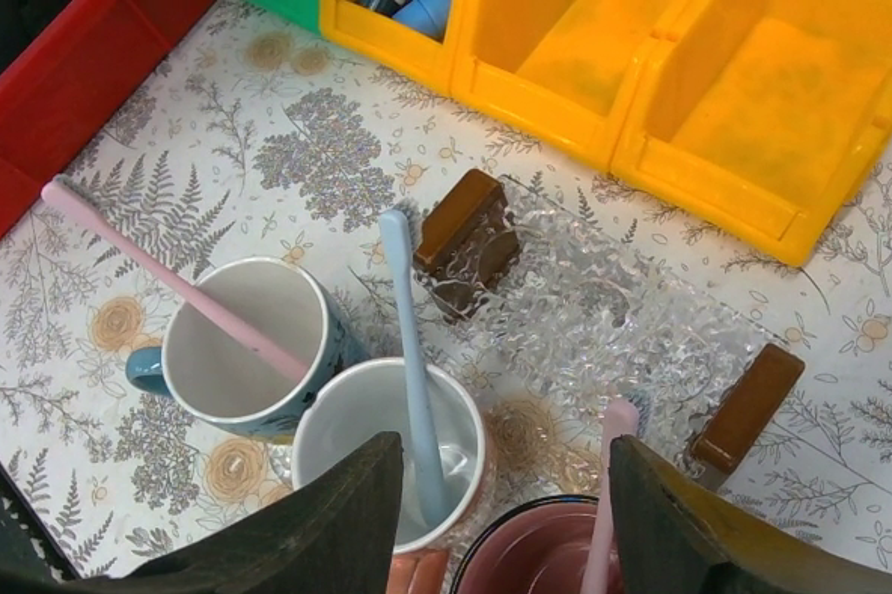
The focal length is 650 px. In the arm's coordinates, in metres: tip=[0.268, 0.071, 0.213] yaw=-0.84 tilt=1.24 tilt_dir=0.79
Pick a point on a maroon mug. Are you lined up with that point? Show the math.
Maroon mug: pixel (517, 581)
Going straight down, the gripper lands at: (551, 507)
Error right in the image ≈ -0.016 m
Error up in the image ≈ -0.024 m
Image right, in the arm's axes = (cos(yaw), sin(yaw)) = (cos(-0.84), sin(-0.84)) = (0.667, -0.745)
Image up, in the arm's axes = (-sin(yaw), cos(yaw)) = (0.745, 0.667)
Move = error right · image right + error up · image up = -0.016 · (0.667, -0.745) + (-0.024) · (0.745, 0.667) = (-0.029, -0.004) m
Goal = tip + move = (0.268, 0.071) + (-0.029, -0.004) = (0.239, 0.067) m
Distance to move = √((-0.029)² + (-0.004)²) = 0.029 m
Lined up (within 0.02 m)? 0.029 ≥ 0.02, so no
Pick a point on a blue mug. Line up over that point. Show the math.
Blue mug: pixel (202, 370)
Going straight down, the gripper lands at: (551, 507)
Error right in the image ≈ -0.168 m
Error up in the image ≈ 0.073 m
Image right, in the arm's axes = (cos(yaw), sin(yaw)) = (cos(-0.84), sin(-0.84)) = (0.667, -0.745)
Image up, in the arm's axes = (-sin(yaw), cos(yaw)) = (0.745, 0.667)
Move = error right · image right + error up · image up = -0.168 · (0.667, -0.745) + 0.073 · (0.745, 0.667) = (-0.058, 0.174) m
Goal = tip + move = (0.268, 0.071) + (-0.058, 0.174) = (0.210, 0.245) m
Distance to move = √((-0.058)² + 0.174²) = 0.183 m
Lined up already (within 0.02 m)? 0.183 ≥ 0.02, so no
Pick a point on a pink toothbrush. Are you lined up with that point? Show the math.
Pink toothbrush: pixel (61, 196)
Going straight down, the gripper lands at: (551, 507)
Error right in the image ≈ -0.193 m
Error up in the image ≈ 0.125 m
Image right, in the arm's axes = (cos(yaw), sin(yaw)) = (cos(-0.84), sin(-0.84)) = (0.667, -0.745)
Image up, in the arm's axes = (-sin(yaw), cos(yaw)) = (0.745, 0.667)
Move = error right · image right + error up · image up = -0.193 · (0.667, -0.745) + 0.125 · (0.745, 0.667) = (-0.036, 0.227) m
Goal = tip + move = (0.268, 0.071) + (-0.036, 0.227) = (0.232, 0.298) m
Distance to move = √((-0.036)² + 0.227²) = 0.230 m
Lined up (within 0.02 m)? 0.230 ≥ 0.02, so no
